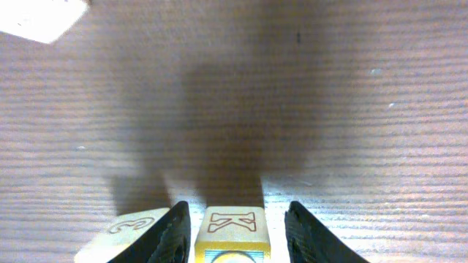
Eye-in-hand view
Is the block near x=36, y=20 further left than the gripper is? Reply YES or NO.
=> YES.
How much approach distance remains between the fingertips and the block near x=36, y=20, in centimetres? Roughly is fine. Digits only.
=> 4
